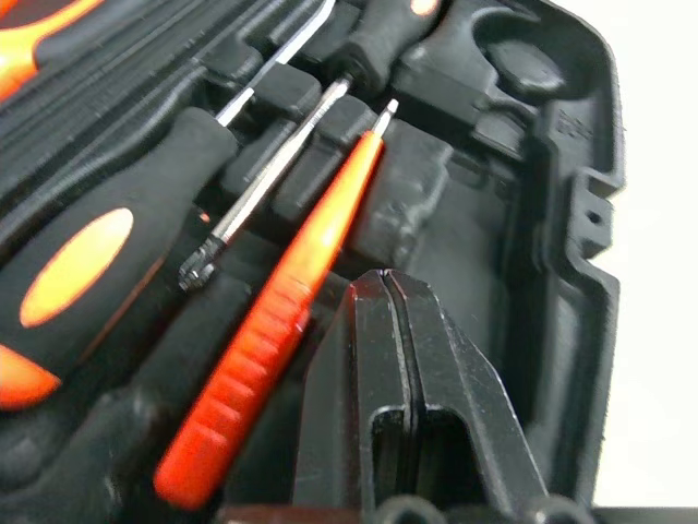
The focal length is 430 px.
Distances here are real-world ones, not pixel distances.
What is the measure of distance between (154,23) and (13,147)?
56mm

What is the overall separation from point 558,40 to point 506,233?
0.10 m

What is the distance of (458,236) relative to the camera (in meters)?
0.14

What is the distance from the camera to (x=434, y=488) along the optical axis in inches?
2.40

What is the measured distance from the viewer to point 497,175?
14.9cm

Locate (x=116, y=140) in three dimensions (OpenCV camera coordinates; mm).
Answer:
(-58, -30, 106)

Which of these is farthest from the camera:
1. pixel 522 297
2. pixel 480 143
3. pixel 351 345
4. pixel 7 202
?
pixel 480 143

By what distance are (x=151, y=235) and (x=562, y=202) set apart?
113 mm

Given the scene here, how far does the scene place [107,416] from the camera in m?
0.08

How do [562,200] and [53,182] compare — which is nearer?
[53,182]

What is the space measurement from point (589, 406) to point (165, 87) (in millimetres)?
132

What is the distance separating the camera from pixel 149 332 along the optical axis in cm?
9.7

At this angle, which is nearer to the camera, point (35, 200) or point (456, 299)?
point (35, 200)

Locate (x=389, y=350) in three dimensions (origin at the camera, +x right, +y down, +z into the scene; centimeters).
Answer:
(0.6, 1.3, 6.5)

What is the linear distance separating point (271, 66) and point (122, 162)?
0.05 m

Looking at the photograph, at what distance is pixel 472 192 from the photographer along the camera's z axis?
145 millimetres

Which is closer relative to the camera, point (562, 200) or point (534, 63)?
point (562, 200)

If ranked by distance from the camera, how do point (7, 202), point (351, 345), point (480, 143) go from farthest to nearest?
point (480, 143)
point (7, 202)
point (351, 345)

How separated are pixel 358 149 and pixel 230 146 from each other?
3.5cm

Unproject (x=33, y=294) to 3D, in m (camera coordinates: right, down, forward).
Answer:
(-0.061, 0.006, 0.082)

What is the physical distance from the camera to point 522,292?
0.395ft

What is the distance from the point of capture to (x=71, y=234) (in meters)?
0.09

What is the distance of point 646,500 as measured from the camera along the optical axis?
11.3 cm
